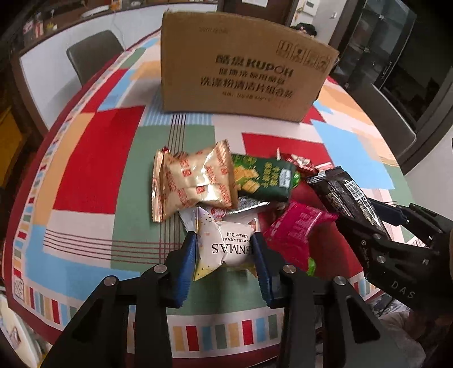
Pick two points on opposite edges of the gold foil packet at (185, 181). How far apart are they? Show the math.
Real size ≈ 7.7 cm
Endpoints: (151, 186), (233, 175)
Size in pixels = sqrt((233 - 151)^2 + (186 - 175)^2) = 83 px
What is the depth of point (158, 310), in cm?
5.0
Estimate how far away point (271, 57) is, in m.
0.162
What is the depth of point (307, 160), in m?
0.203
